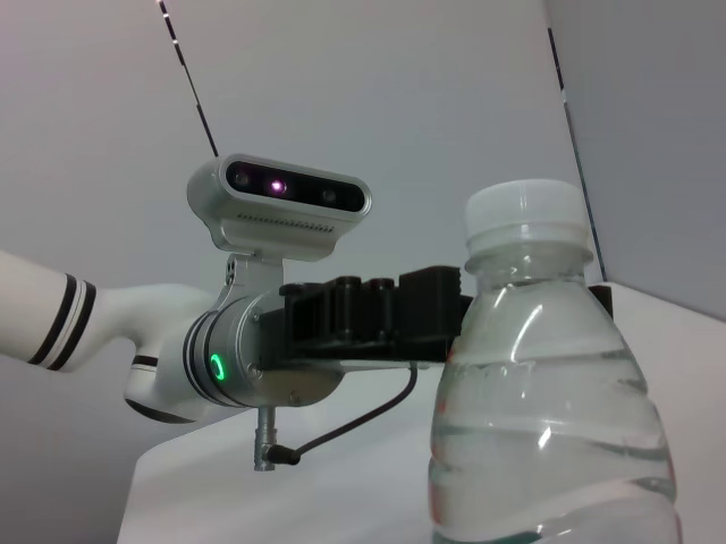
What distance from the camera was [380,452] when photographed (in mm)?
619

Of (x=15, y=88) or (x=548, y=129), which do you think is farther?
(x=548, y=129)

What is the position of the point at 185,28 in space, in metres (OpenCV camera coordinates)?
(-0.193, -0.256, 0.724)

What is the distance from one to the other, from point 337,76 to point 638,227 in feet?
1.222

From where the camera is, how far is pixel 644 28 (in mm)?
634

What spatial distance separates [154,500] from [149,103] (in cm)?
40.4

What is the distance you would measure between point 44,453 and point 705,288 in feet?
2.410

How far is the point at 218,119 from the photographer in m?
0.752

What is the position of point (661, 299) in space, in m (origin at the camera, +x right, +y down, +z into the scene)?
(0.317, 0.029, 0.755)

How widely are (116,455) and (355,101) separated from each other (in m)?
0.494

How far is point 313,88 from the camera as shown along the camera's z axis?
30.07 inches

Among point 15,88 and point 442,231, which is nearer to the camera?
point 15,88

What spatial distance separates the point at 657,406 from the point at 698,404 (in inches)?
1.19

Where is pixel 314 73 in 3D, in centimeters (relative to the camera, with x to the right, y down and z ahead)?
(-6.2, -22.1, 76.0)

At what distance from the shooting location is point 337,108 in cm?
77.3

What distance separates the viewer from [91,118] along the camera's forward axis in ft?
2.376

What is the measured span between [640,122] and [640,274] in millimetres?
189

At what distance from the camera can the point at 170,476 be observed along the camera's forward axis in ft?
2.297

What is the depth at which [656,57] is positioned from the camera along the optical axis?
632 millimetres

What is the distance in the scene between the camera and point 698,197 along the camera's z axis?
2.124 ft
